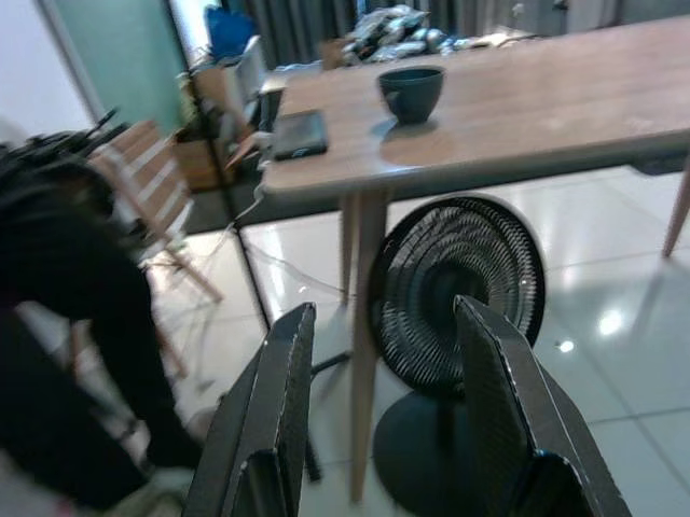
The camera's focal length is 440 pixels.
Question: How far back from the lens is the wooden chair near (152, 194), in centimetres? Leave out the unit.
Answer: 99.5

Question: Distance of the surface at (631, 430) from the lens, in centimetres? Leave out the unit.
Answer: 88.9

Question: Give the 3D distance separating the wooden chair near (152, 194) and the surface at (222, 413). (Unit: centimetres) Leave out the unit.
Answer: 102.8

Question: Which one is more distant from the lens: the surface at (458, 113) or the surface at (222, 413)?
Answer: surface at (458, 113)

